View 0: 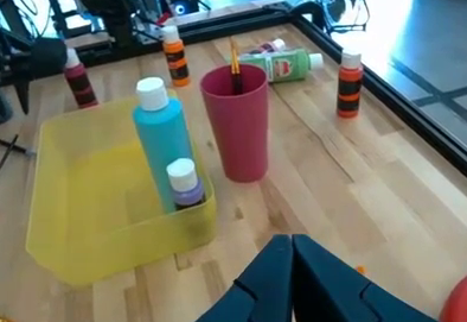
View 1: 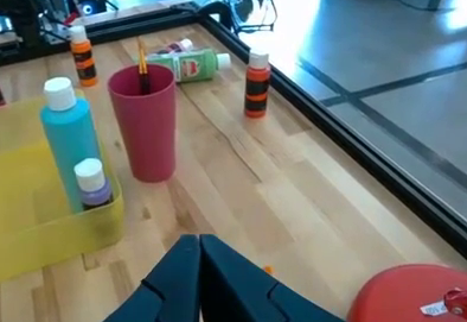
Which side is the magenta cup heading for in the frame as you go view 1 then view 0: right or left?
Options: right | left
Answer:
right
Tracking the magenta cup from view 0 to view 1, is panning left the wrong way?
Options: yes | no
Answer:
no
